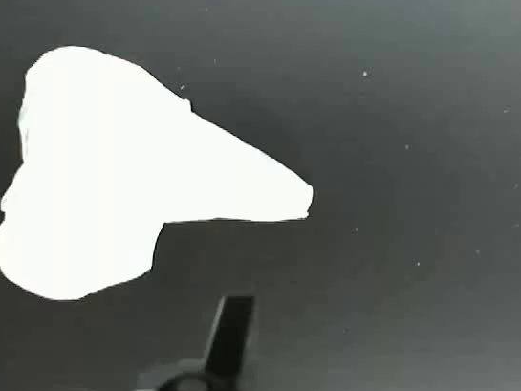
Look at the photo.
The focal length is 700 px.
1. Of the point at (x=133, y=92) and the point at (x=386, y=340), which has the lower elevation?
the point at (x=386, y=340)
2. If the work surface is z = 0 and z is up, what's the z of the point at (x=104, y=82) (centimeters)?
approximately 2.3 cm
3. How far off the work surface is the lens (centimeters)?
approximately 46.5 cm
